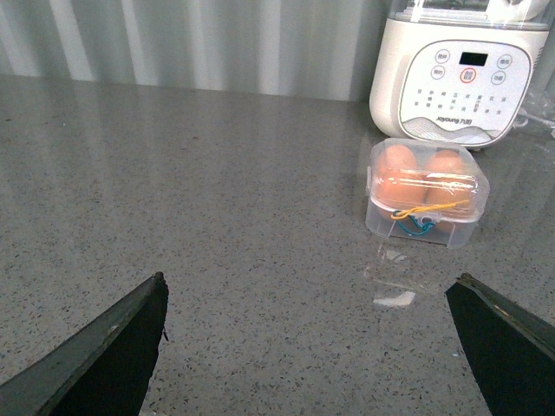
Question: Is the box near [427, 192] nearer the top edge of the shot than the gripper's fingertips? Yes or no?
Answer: Yes

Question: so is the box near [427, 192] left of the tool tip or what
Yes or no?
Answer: No

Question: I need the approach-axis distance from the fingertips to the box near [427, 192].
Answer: 19.1 cm

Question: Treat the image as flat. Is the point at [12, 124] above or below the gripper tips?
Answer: Above

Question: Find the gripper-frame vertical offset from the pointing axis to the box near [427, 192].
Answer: 6.5 cm down

